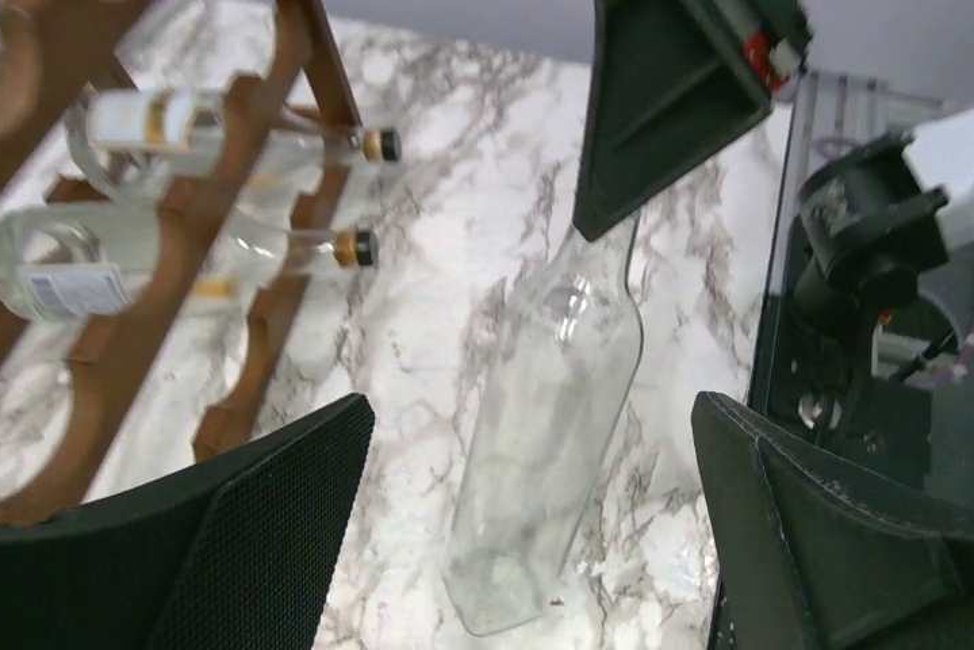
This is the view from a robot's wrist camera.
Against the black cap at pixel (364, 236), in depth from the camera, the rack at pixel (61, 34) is closer.
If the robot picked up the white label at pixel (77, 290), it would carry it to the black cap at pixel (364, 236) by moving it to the right in the frame.
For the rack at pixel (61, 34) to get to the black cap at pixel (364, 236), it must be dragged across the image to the right.
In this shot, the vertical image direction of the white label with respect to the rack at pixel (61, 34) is down.
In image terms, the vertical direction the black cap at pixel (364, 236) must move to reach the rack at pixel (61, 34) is up.
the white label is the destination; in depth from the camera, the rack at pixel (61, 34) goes farther
